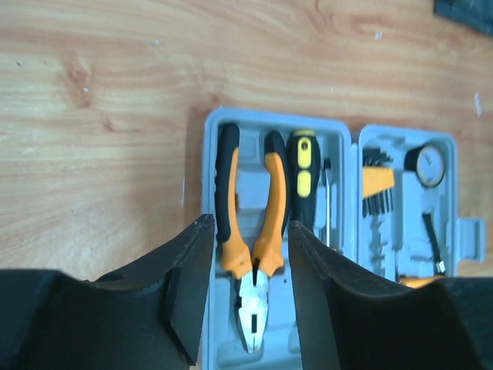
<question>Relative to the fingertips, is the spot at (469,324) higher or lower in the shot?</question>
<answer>lower</answer>
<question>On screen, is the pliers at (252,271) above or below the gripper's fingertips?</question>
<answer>below</answer>
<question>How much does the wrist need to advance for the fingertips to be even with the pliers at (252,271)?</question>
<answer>approx. 0.4 inches</answer>
